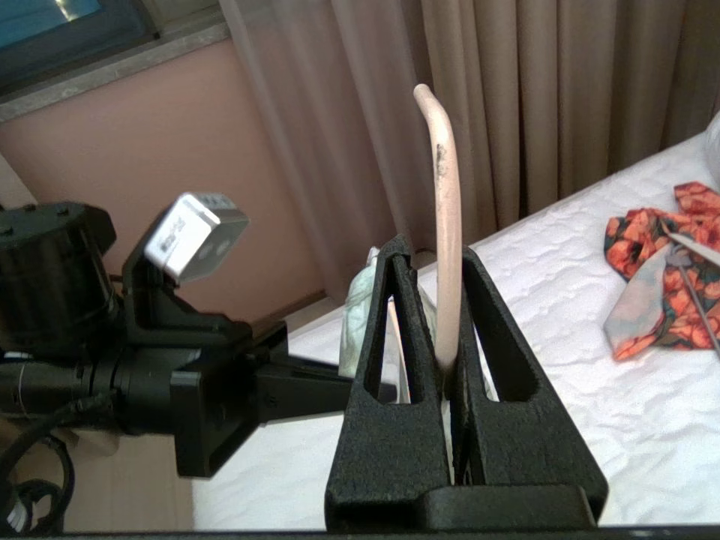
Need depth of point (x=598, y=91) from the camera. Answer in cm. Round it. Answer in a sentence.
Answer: From the lens, point (x=598, y=91) is about 177 cm away.
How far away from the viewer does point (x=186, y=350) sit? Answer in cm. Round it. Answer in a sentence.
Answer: The range from the camera to point (x=186, y=350) is 26 cm.
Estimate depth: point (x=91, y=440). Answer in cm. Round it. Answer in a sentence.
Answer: The z-distance from the camera to point (x=91, y=440) is 183 cm.
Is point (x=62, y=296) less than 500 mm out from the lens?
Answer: Yes
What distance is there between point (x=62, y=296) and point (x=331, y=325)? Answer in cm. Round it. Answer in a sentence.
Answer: In the real scene, point (x=62, y=296) and point (x=331, y=325) are separated by 82 cm, point to point.
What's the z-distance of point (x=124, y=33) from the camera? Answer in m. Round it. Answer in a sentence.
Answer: The distance from the camera to point (x=124, y=33) is 1.43 m.
